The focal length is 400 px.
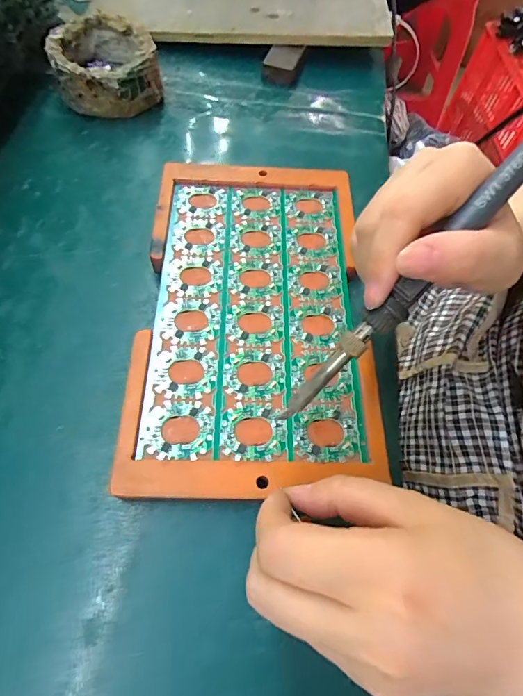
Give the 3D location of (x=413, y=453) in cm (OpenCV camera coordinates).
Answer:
(11.5, 8.0, 30.3)

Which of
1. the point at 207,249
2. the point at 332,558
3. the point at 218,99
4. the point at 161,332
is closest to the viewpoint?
the point at 332,558

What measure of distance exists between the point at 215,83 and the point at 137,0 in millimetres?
124

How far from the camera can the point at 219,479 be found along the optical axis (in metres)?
0.20

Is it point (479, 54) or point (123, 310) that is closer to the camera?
point (123, 310)

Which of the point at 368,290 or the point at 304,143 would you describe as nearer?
the point at 368,290

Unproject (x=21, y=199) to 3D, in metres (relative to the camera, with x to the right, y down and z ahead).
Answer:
(-0.178, -0.110, 0.297)

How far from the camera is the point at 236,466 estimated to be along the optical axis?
0.670 ft

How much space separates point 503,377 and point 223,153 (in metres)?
0.28

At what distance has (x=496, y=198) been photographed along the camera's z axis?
0.17 metres

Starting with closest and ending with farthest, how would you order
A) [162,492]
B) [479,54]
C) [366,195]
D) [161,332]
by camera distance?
[162,492] → [161,332] → [366,195] → [479,54]

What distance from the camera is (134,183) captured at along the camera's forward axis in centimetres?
31.2

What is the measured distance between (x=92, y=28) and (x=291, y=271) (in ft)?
0.94

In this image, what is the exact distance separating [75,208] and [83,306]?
8.7cm

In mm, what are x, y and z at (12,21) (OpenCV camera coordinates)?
(-203, -267, 327)

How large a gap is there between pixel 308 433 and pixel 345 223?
161 mm

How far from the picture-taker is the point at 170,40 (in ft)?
1.27

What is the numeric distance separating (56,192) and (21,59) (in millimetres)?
147

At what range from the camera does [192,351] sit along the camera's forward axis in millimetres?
238

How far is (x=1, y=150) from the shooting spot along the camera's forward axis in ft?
1.03

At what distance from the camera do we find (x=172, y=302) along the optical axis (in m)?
0.25

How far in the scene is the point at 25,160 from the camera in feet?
1.03

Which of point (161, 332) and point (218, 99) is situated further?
point (218, 99)
